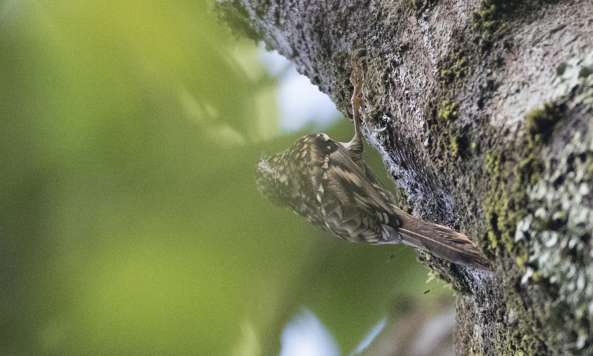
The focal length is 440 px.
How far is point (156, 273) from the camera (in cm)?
27.9
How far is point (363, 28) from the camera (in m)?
0.201
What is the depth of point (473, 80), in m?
0.145
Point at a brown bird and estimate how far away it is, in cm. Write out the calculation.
Location: (352, 192)
Edge pixels: (284, 151), (487, 269)
Size in the image = sqrt((487 - 284)**2 + (269 - 151)**2) = 235 px
Real size ~ 10.5 cm
Distance = focal length * real size / size in the image = 440 * 10.5 / 235 = 19.7 cm
